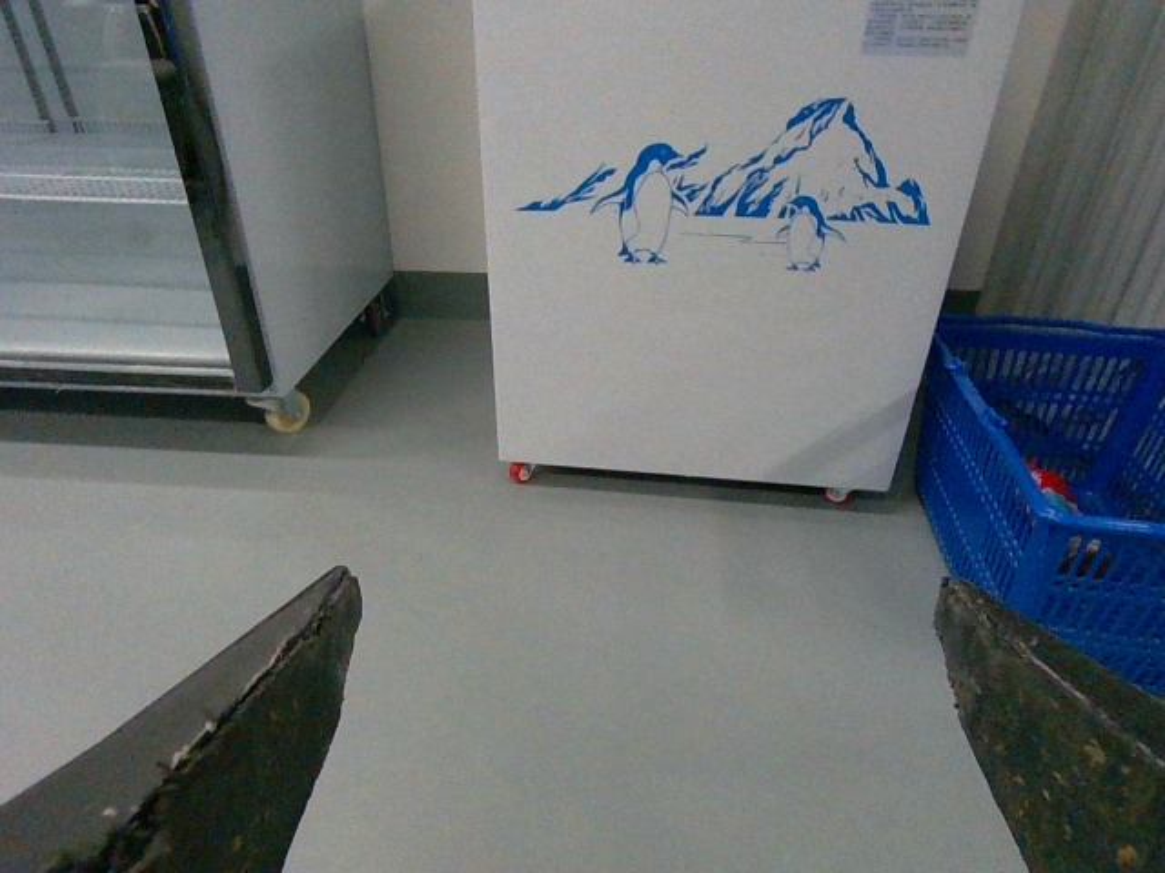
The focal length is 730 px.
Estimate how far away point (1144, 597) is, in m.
0.63
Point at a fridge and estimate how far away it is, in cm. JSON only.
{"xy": [729, 239], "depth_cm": 74.8}
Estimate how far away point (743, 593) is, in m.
0.82
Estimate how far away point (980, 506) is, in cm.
72.4
